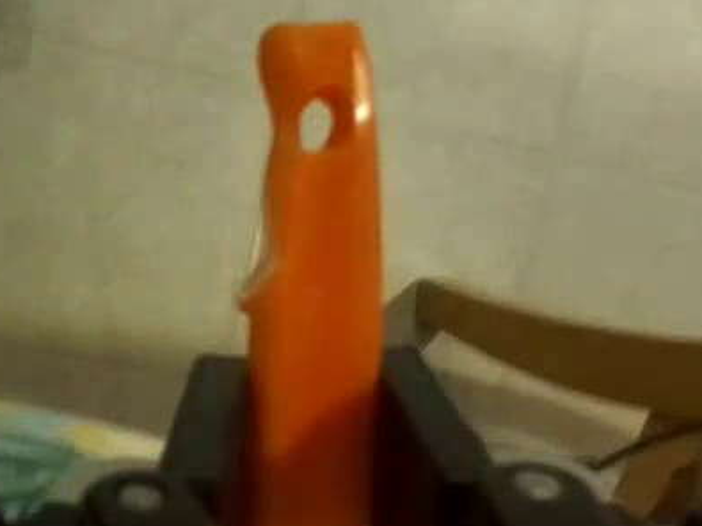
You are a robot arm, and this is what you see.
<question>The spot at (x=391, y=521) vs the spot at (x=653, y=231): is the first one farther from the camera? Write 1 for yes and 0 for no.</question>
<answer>0</answer>
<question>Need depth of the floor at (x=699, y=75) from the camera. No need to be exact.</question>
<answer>~114 cm</answer>
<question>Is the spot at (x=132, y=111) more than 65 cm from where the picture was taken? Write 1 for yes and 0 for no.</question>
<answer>1</answer>
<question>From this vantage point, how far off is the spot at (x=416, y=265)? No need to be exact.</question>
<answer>~107 cm</answer>
